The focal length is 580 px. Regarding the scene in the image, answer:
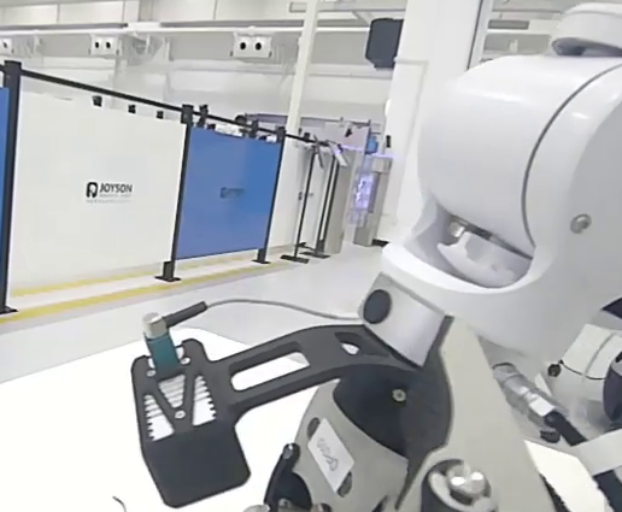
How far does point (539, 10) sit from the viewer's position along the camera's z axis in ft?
18.581

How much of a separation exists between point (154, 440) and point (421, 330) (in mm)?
110

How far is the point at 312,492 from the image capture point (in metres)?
0.277

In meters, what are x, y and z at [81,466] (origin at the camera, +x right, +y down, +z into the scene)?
(-0.198, 0.189, 0.475)

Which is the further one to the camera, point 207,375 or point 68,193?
point 68,193

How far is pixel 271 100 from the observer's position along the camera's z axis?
6017 mm

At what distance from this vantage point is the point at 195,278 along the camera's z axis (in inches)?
153.39

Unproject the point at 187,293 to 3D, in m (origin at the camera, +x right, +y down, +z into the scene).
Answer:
(-0.743, 0.229, 3.529)

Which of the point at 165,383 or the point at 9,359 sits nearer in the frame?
the point at 165,383

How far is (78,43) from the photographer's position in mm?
5608

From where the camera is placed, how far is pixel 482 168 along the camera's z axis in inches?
9.62

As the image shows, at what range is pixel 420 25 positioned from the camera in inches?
199.67

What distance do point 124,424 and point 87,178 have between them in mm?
2548

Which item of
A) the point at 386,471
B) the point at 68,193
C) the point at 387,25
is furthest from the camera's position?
the point at 387,25

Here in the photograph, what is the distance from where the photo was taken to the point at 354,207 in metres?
5.171

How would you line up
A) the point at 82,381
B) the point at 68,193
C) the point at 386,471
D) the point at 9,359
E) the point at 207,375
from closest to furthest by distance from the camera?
the point at 207,375, the point at 386,471, the point at 82,381, the point at 9,359, the point at 68,193

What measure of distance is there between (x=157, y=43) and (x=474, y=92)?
619.7 centimetres

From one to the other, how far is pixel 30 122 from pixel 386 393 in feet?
8.625

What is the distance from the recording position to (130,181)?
316.0 centimetres

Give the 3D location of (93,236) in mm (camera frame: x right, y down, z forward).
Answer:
(-1161, -115, 3008)

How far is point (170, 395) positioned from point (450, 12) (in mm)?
5314

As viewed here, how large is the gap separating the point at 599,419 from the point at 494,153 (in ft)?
8.322

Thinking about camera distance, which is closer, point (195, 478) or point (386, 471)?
point (195, 478)
